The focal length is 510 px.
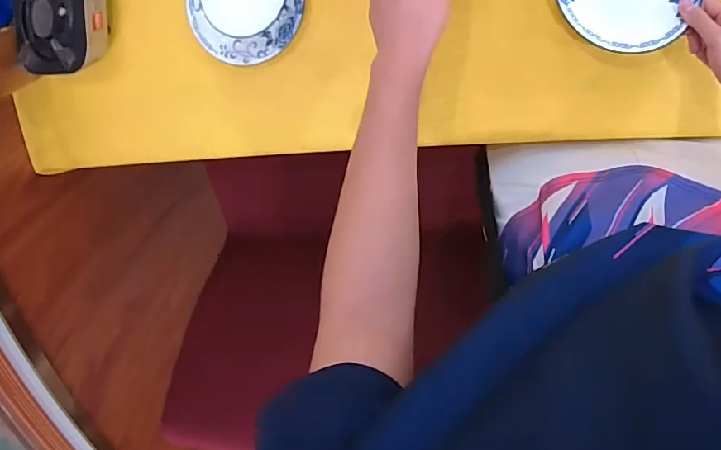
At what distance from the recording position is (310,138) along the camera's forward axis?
0.66 metres

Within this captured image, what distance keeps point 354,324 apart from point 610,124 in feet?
1.29

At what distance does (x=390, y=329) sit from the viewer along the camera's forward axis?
1.287 ft

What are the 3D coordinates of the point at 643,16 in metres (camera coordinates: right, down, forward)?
(0.285, -0.220, 0.436)

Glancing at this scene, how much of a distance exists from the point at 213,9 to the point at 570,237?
46.4cm

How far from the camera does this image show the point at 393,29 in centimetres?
42.7

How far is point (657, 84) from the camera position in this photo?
20.01 inches

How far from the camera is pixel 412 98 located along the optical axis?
0.43 m

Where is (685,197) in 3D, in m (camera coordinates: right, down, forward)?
(0.317, -0.024, 0.427)

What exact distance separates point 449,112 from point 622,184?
22.8 centimetres

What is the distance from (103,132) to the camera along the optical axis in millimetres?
718

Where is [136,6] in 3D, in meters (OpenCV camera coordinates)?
(-0.330, -0.275, 0.605)

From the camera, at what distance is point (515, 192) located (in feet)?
1.91

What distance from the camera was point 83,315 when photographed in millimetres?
932

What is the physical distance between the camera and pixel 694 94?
1.645 ft
